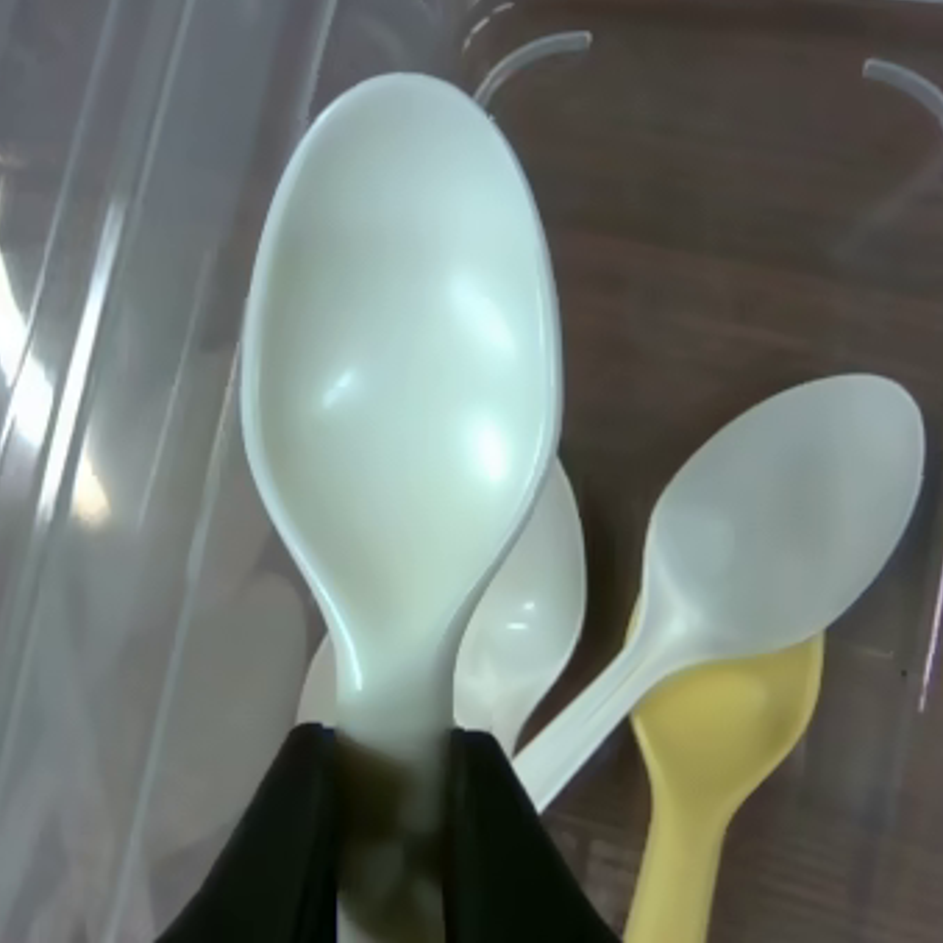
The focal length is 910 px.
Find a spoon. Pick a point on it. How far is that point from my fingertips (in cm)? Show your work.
Where the fingertips would meet: pixel (390, 770), depth ≈ 9.5 cm
Spoon: pixel (785, 499), depth ≈ 16.3 cm
Ahead = object depth - fingertip depth = 16.3 - 9.5 = 6.8 cm
Right of the fingertips ≈ 7.2 cm
Down from the fingertips ≈ -2.4 cm
Straight-line distance = √(ahead² + right² + down²) = √(6.8² + 7.2² + (-2.4)²) = 10.2 cm
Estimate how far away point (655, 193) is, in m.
0.190
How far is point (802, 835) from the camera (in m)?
0.169
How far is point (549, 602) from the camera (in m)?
0.172
